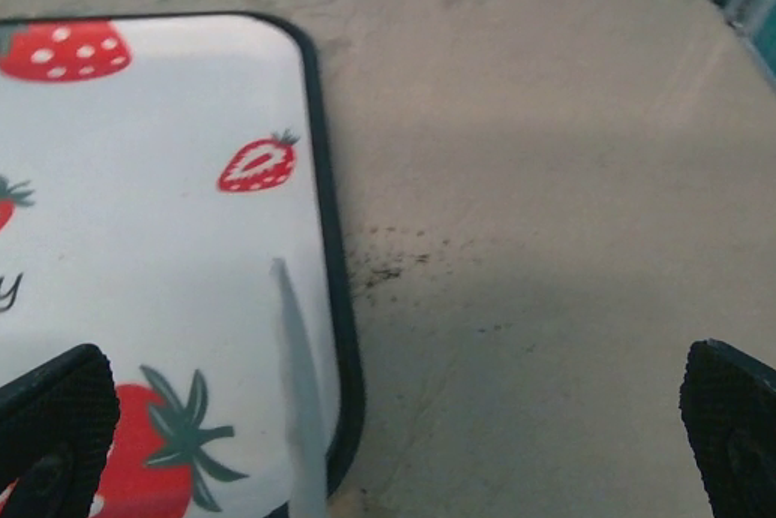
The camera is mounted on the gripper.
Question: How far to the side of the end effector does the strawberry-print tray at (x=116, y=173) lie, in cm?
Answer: left 13cm

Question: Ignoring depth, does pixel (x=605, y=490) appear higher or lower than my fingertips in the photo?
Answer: lower

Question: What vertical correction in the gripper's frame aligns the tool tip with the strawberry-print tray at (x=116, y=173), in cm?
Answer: down 5cm

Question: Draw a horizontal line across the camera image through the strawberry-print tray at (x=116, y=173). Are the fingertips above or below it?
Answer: below

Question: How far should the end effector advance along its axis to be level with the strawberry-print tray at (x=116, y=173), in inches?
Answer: approx. 6in

